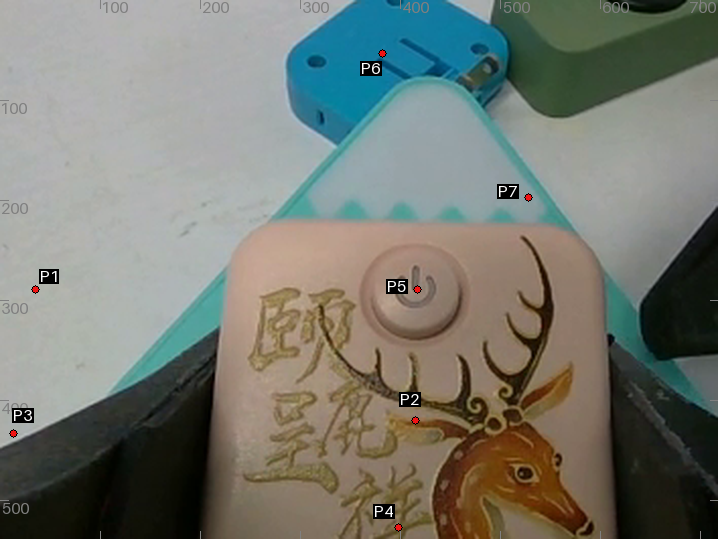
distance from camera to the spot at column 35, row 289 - 22.9 centimetres.
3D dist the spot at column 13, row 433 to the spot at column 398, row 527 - 13.9 centimetres.
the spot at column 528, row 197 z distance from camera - 18.6 centimetres.
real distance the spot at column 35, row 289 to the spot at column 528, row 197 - 13.7 centimetres.
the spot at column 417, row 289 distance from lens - 11.2 centimetres.
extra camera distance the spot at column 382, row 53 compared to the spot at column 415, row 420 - 14.9 centimetres.
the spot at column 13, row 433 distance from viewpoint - 20.7 centimetres.
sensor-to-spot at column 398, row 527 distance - 10.2 centimetres.
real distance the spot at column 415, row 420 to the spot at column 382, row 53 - 17.4 centimetres.
